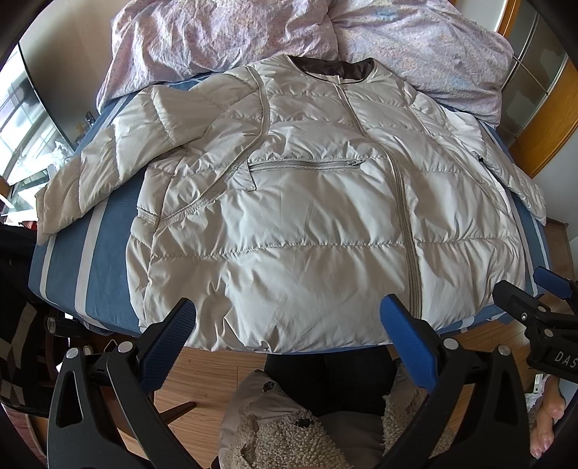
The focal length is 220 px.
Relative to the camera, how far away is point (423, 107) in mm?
344

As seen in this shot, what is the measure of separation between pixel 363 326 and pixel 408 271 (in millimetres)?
75

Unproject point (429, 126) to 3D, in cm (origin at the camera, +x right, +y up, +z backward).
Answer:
(26.1, 19.9, -31.5)

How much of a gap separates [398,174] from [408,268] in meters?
0.11

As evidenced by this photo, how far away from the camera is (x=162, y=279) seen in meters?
0.17

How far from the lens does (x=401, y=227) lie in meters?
0.20

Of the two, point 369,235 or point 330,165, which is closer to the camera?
point 369,235

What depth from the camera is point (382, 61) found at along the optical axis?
0.36 metres

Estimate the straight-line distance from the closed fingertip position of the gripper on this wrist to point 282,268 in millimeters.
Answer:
42

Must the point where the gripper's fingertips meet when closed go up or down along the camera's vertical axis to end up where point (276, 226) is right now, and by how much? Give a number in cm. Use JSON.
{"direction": "up", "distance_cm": 4.2}

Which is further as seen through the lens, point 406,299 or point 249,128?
point 249,128

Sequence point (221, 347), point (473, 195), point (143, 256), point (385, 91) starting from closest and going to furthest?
point (221, 347)
point (143, 256)
point (473, 195)
point (385, 91)

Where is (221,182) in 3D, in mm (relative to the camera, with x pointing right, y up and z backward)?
(-68, 54, -220)

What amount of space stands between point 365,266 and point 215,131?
24.4 centimetres

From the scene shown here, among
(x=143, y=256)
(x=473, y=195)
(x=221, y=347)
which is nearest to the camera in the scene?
(x=221, y=347)

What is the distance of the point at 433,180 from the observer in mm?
238

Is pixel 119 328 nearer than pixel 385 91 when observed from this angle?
Yes

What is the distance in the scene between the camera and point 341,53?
1.236 ft

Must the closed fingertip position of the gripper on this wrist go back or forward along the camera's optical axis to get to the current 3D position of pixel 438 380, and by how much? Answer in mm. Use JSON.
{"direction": "back", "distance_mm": 84}

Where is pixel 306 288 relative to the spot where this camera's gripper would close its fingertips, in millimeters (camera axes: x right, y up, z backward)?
(14, -6, -34)

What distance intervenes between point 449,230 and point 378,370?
0.28 m

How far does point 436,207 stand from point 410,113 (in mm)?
230

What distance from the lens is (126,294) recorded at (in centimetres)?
20.4

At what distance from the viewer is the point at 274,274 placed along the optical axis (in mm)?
170

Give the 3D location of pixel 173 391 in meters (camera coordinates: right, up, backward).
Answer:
(-0.486, -0.668, -0.678)

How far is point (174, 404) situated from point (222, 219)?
965 millimetres

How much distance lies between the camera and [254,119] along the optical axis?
0.28 m
